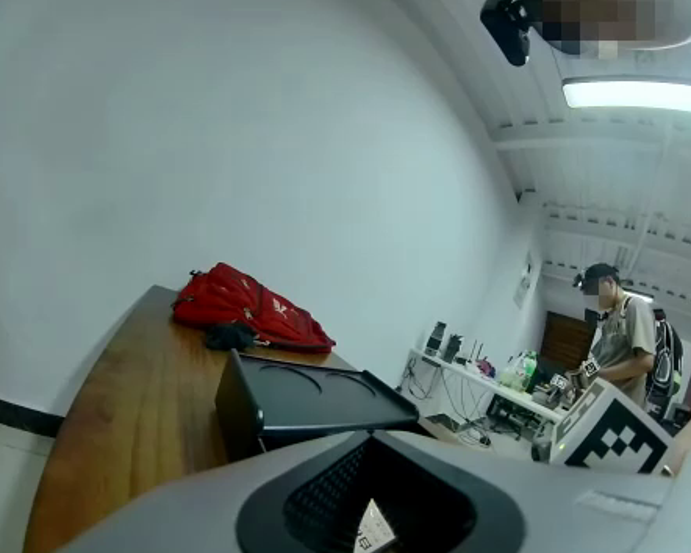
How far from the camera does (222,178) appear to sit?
81.9 centimetres

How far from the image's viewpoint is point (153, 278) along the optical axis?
724 mm

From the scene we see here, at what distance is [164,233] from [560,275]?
5.09 metres

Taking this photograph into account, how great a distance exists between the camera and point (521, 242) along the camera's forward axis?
2212 millimetres

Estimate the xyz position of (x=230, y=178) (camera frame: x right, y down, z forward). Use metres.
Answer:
(-0.423, -0.373, 0.834)

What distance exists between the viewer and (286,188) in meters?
0.96

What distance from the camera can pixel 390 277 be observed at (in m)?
1.36

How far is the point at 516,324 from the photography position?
94.30 inches

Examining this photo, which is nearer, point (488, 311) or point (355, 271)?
point (355, 271)

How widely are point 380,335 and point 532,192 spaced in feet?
8.50

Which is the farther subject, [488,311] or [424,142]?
[488,311]

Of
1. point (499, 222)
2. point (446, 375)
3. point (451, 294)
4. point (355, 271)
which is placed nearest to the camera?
point (355, 271)

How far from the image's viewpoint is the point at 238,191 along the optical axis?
85.7cm

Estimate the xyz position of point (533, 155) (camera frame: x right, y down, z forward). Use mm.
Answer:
(1794, -1281, 1868)

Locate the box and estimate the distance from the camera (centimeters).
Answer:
[311,391], 26.6 centimeters

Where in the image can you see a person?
(621, 338)

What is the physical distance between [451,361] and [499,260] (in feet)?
4.79

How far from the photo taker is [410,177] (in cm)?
133.0

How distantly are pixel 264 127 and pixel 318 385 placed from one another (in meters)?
0.98
